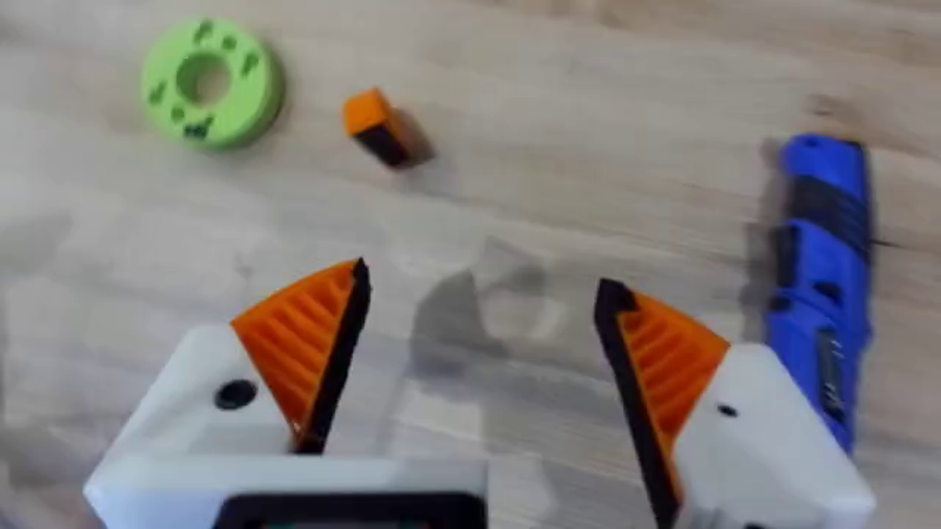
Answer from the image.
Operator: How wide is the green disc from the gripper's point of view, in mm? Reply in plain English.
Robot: The true width of the green disc is 90 mm.
